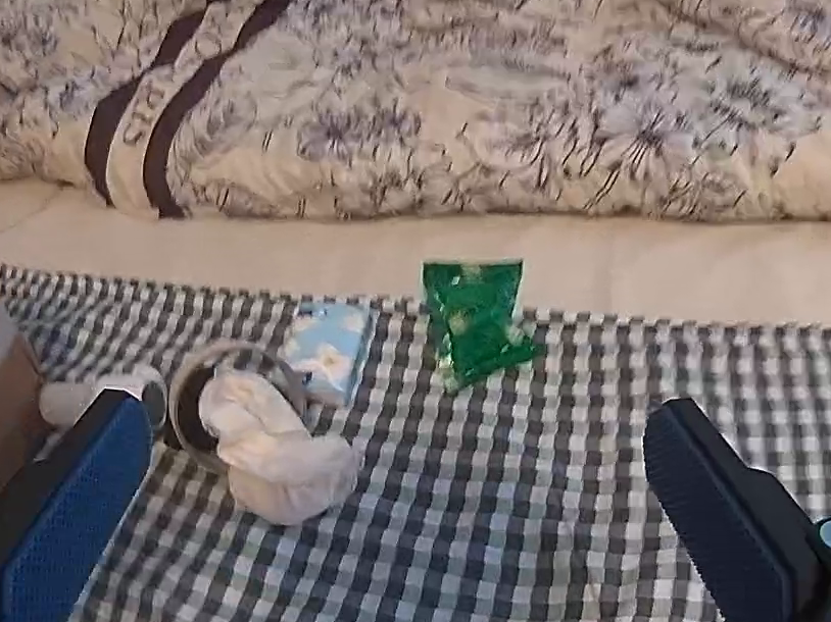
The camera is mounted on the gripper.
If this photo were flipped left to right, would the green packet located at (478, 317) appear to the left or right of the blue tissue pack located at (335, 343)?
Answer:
Left
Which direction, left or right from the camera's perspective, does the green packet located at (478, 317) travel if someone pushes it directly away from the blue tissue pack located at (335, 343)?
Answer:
Right
